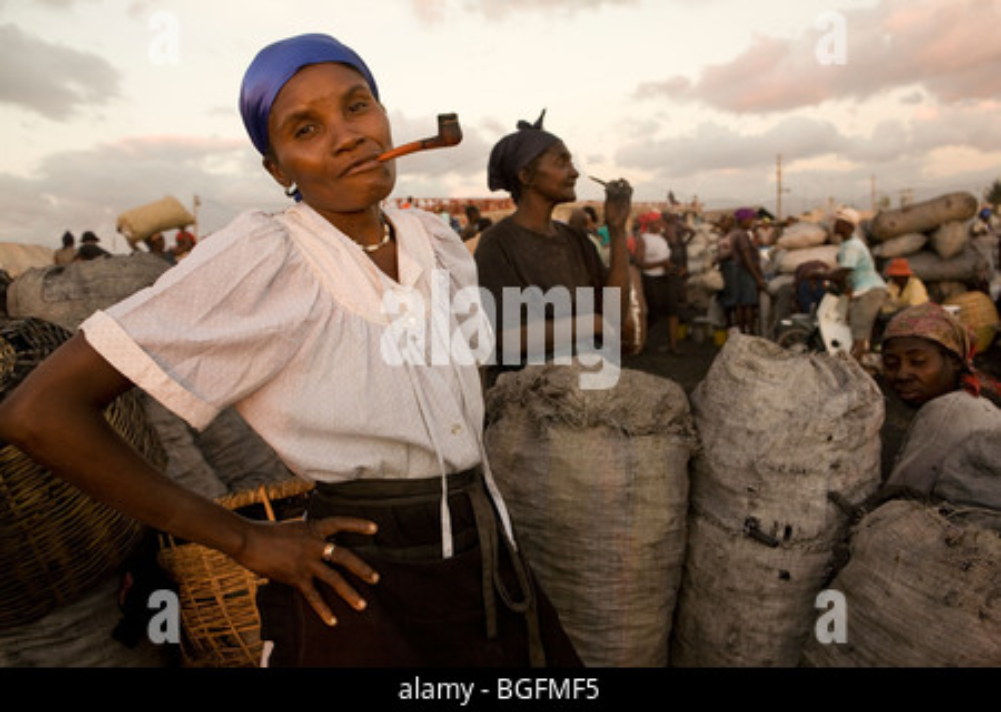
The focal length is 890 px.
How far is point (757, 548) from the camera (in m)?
1.98
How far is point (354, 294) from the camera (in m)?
1.26
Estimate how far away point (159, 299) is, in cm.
113.4
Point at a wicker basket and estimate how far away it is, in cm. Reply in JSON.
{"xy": [225, 584], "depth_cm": 177.8}
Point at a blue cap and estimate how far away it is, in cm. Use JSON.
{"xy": [283, 72], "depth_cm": 128.0}
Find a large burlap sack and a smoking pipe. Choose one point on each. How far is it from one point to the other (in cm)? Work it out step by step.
Large burlap sack: pixel (770, 497), depth ≈ 197.0 cm
Smoking pipe: pixel (434, 141), depth ≈ 132.3 cm
Gap in the image plane ≈ 93.6 cm
Depth gap = 197.0 − 132.3 = 64.7 cm
Straight-line distance = √(gap in the image plane² + depth gap²) = √(93.6² + 64.7²) = 113.8 cm
